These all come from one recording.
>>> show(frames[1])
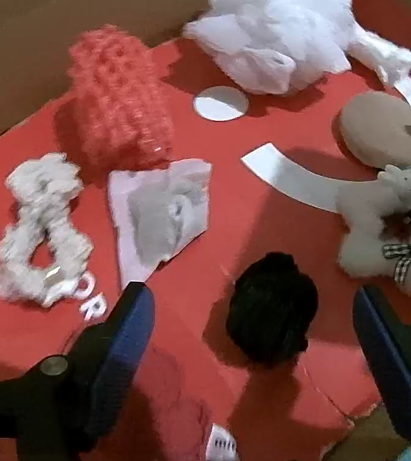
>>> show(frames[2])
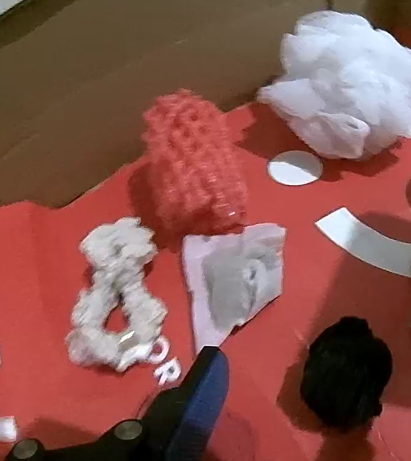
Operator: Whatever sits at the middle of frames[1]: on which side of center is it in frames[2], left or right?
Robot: right
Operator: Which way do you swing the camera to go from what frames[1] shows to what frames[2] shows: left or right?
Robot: left
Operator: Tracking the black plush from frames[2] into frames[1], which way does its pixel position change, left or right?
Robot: left
